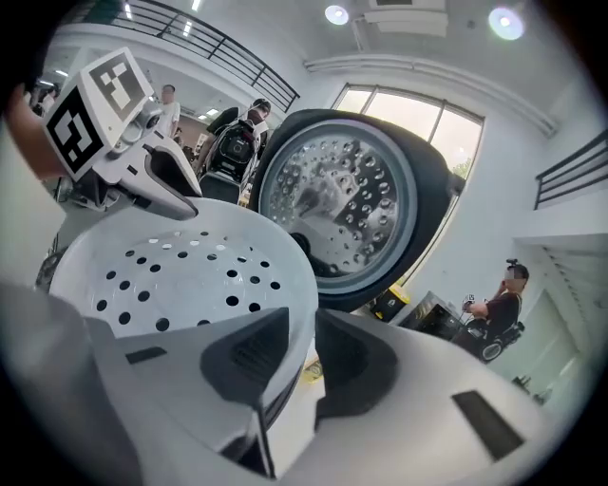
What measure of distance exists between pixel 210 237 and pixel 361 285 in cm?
20.0

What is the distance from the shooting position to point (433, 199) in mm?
106

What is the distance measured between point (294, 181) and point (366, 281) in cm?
16.7

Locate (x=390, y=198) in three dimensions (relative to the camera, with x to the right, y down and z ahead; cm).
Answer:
(9.3, -4.4, 13.8)

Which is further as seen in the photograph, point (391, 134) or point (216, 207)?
point (216, 207)

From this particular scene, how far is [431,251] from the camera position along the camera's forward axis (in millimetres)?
1897

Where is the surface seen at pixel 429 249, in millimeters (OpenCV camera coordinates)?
(2123, 167, 1971)

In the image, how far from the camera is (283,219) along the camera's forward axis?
0.744ft

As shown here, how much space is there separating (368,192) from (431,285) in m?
2.68

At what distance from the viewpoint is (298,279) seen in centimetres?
14.3

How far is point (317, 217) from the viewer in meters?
0.20

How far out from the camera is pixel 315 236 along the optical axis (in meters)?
0.20

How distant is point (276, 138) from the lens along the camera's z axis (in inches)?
7.66

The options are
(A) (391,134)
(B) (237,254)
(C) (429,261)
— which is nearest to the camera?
(A) (391,134)

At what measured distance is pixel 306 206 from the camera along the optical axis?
0.20 metres

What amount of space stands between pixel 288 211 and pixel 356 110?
421.7cm

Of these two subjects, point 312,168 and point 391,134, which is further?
point 312,168
